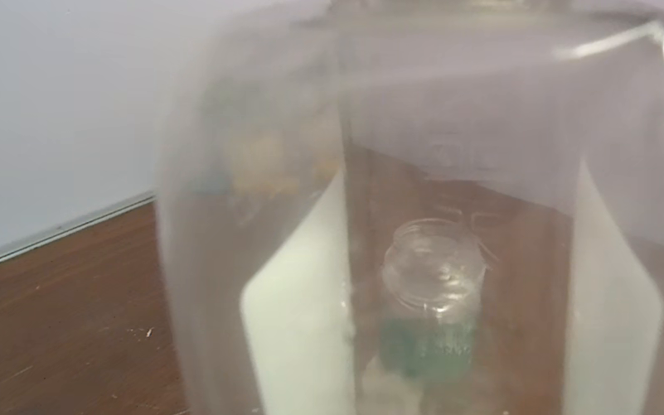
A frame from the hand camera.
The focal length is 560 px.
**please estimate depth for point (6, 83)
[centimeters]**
Maybe 59.3 centimeters.

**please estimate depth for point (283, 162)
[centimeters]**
Maybe 7.9 centimeters.

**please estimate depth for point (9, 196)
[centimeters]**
Maybe 63.2 centimeters.

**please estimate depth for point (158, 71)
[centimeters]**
Maybe 71.5 centimeters.

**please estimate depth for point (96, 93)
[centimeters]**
Maybe 66.3 centimeters.

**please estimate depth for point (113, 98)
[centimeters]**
Maybe 68.0 centimeters.

